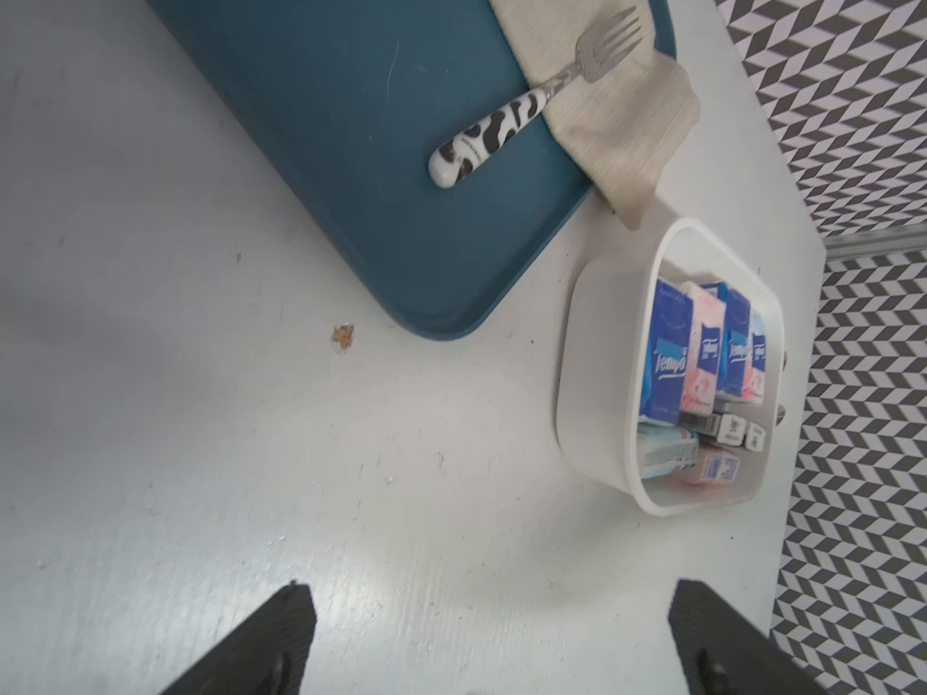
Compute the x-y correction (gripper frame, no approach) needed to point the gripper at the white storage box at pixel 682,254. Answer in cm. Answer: right: 14.4 centimeters, up: 3.3 centimeters
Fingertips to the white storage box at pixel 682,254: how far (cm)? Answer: 25.1 centimeters
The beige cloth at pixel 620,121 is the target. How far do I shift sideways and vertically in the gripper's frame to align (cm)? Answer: right: 10.0 centimeters, up: 10.6 centimeters
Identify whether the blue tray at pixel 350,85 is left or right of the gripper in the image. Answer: left
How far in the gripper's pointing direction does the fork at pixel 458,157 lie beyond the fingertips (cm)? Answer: 14.4 centimeters
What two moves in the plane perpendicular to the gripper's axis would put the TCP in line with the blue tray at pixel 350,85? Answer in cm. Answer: left: 4.9 centimeters, up: 11.3 centimeters
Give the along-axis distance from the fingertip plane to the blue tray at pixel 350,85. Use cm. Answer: 13.3 centimeters
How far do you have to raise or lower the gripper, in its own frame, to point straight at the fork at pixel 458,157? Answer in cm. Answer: up: 8.7 centimeters
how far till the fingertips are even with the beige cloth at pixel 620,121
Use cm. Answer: 23.0 centimeters
